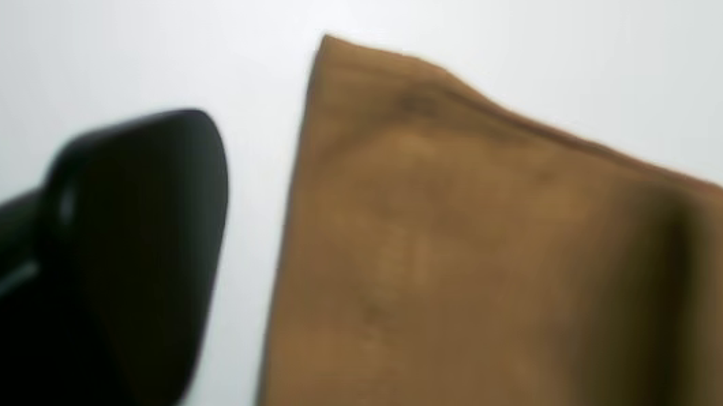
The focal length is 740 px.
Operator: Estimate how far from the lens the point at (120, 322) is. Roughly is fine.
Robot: about 81 millimetres
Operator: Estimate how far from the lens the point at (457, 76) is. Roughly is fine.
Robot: about 133 millimetres
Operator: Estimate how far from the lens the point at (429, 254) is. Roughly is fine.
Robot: about 132 millimetres
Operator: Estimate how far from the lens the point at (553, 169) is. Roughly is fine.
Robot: about 134 millimetres
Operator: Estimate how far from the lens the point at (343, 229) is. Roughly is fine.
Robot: about 130 millimetres
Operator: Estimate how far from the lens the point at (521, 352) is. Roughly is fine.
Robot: about 132 millimetres
